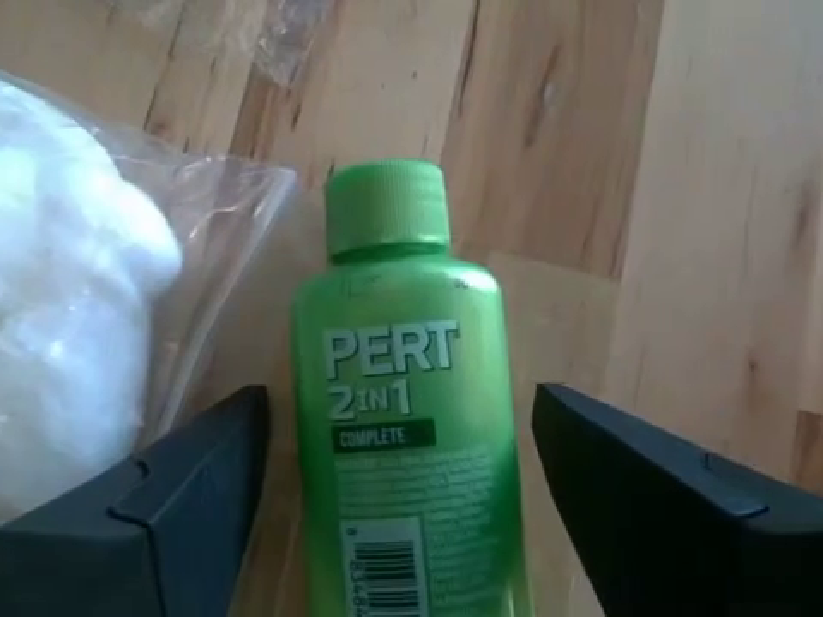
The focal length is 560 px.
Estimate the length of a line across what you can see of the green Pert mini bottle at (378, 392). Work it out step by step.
Actual span ≈ 3.5 cm
Endpoints: (297, 398), (509, 385)
Span in the image = √((509 - 297)² + (398 - 385)²) = 212 px
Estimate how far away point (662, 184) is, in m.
0.12
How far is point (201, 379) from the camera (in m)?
0.11
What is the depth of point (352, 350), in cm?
8.6
